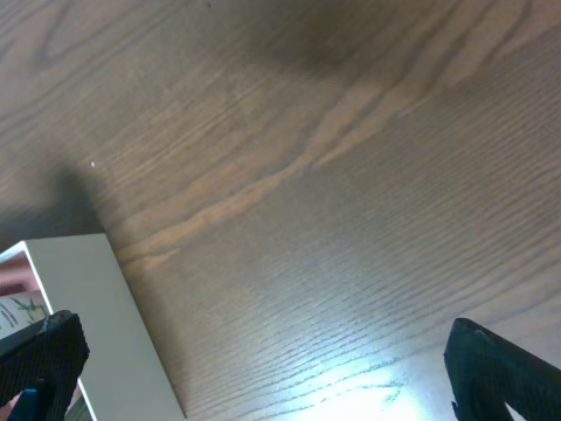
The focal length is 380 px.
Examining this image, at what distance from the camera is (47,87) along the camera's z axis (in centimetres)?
37.1

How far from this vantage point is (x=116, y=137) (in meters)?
0.352

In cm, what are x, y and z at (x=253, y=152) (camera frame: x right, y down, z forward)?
(-2.4, -4.9, 32.2)

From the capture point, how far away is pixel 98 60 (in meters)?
0.357

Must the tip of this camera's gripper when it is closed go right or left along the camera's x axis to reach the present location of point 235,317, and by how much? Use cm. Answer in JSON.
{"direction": "left", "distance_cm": 3.4}

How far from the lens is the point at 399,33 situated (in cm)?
29.6

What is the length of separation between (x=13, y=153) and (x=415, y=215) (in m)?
0.398

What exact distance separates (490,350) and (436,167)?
231 millimetres

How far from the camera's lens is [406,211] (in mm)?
295

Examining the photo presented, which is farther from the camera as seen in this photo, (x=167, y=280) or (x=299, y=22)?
(x=167, y=280)

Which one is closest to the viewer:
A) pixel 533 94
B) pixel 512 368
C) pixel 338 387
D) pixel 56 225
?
pixel 512 368

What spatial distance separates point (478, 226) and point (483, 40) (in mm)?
136

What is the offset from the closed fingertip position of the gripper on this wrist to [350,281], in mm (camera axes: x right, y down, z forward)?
(60, 22, 210)

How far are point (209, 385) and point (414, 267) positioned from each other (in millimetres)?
202

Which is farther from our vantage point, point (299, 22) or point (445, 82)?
point (299, 22)

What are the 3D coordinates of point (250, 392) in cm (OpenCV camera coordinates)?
(-2.6, 15.5, 32.3)

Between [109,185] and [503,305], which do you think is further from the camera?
[109,185]

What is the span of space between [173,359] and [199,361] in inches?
1.00

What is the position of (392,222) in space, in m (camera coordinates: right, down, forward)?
(0.086, 0.009, 0.297)

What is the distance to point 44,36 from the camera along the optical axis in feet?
1.218

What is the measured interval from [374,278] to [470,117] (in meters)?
0.139

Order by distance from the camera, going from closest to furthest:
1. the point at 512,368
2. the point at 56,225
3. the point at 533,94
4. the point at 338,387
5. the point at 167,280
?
the point at 512,368
the point at 533,94
the point at 338,387
the point at 167,280
the point at 56,225

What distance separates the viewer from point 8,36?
38.2 cm

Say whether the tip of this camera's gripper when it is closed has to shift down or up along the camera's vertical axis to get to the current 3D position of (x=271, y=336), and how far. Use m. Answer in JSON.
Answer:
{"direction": "down", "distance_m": 0.071}

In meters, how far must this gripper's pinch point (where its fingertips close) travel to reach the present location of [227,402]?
0.271

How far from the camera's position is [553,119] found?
10.74 inches

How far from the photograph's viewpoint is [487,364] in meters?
0.080
